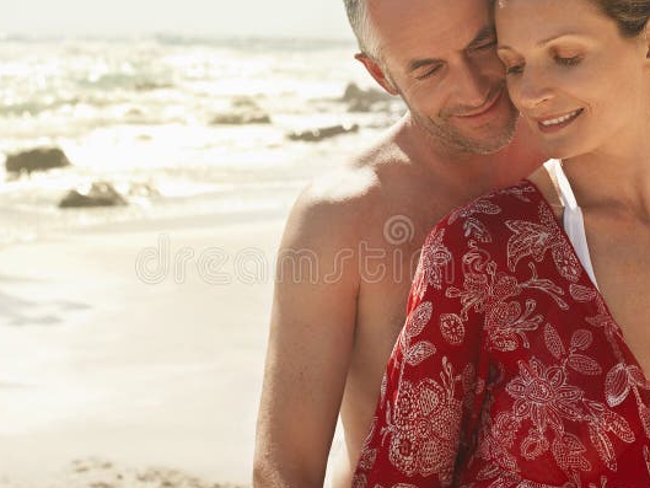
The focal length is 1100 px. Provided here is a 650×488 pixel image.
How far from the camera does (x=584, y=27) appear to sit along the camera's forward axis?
1907 millimetres

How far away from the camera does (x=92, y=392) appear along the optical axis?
540 cm

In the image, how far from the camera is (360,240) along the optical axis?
7.25 ft

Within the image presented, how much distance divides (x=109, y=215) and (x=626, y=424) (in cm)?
827

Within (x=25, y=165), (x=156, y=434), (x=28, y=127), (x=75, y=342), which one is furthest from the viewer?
(x=28, y=127)

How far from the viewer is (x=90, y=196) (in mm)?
10097

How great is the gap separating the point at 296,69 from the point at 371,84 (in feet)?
36.2

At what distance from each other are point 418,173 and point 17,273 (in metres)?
5.79

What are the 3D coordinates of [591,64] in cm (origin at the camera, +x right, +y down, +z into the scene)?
(47, -31, 193)

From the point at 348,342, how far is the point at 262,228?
6.68 m

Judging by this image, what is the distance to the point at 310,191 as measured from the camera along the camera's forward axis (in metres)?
2.32

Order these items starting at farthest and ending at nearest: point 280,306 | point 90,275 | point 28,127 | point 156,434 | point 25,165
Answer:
point 28,127 > point 25,165 > point 90,275 > point 156,434 > point 280,306

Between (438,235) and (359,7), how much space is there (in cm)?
70

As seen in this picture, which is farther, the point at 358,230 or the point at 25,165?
the point at 25,165

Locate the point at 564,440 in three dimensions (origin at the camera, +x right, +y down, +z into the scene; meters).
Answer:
(0.39, 0.32, 1.78)

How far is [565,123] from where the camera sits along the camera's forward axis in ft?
6.46

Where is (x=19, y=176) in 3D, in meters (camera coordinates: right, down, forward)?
(-3.44, -0.76, 12.41)

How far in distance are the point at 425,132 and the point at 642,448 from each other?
0.87 meters

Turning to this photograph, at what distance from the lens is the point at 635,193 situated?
2082mm

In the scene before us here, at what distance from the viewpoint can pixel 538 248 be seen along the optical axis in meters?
1.88

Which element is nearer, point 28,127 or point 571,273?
point 571,273

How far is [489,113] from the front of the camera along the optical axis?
2272 millimetres

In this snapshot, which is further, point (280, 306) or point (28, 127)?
point (28, 127)
